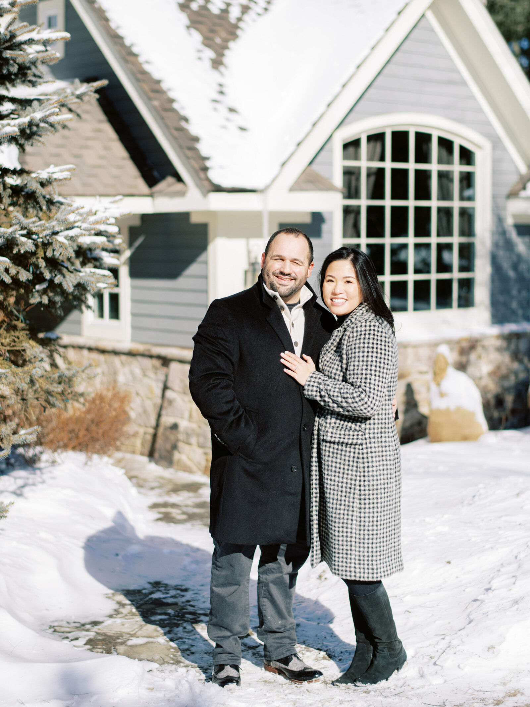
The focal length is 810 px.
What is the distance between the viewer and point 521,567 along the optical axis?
176 inches

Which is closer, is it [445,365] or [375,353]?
[375,353]

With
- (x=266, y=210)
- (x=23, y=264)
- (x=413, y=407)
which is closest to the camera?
(x=23, y=264)

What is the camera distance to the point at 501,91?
10.3m

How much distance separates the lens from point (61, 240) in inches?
186

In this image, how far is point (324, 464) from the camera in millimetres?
3492

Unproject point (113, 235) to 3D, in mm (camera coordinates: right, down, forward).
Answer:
(-1089, -847, 5777)

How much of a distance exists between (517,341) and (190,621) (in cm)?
764

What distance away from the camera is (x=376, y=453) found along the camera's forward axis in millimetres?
3436

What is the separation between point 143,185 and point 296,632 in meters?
5.59

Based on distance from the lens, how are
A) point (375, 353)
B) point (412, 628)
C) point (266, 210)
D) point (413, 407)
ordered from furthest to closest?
point (413, 407) → point (266, 210) → point (412, 628) → point (375, 353)

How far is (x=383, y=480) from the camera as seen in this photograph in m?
3.43

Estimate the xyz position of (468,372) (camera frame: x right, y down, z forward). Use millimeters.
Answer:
(2594, 247, 10281)

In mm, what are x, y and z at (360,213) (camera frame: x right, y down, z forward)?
(1122, -1633, 9422)

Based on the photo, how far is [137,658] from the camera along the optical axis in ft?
13.0

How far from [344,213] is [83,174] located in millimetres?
2963

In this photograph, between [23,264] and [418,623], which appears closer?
[418,623]

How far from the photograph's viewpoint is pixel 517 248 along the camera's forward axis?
11.1 meters

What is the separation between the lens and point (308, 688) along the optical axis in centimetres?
359

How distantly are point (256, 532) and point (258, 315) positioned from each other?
955mm

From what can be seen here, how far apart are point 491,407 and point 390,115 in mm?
4017

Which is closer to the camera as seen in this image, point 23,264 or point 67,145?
point 23,264

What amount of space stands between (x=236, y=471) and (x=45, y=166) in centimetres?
579
